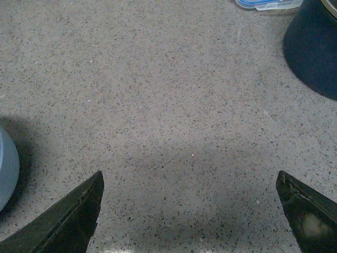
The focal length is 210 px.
Looking down the gripper's axis, the fingertips are behind the blue bowl at (6, 168) by 6.2 centimetres.
The blue bowl at (6, 168) is positioned to the gripper's left.
Relative to the jaws and in their own frame, the dark blue round vessel at (315, 47) is 15.0 centimetres right, 3.4 centimetres up and 16.3 centimetres forward.
